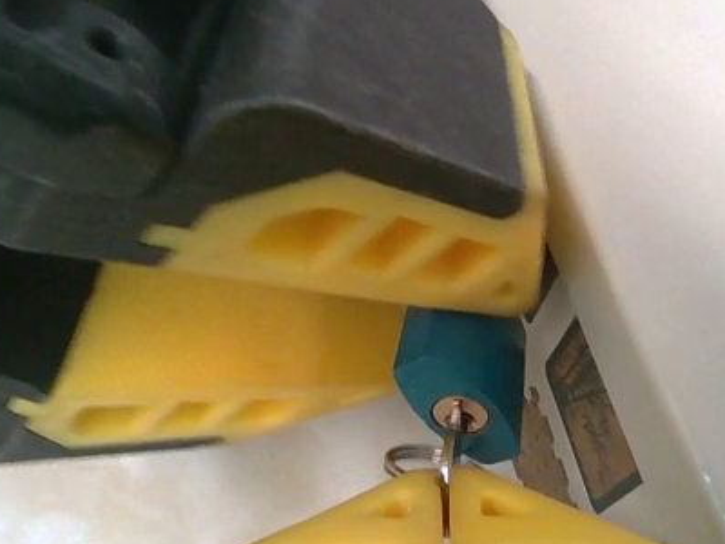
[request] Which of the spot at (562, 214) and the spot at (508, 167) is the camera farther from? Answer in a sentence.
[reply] In terms of distance to the camera, between the spot at (562, 214) and the spot at (508, 167) the larger belongs to the spot at (562, 214).
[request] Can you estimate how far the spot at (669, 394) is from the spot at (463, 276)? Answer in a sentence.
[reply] The spot at (669, 394) lies at a distance from the spot at (463, 276) of about 2.9 cm.
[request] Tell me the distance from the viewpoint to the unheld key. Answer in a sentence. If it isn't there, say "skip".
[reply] skip
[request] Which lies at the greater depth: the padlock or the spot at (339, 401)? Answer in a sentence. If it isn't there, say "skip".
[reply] Of the two, the padlock and the spot at (339, 401), the farther is the spot at (339, 401).
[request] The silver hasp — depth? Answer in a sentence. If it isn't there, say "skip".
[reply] skip
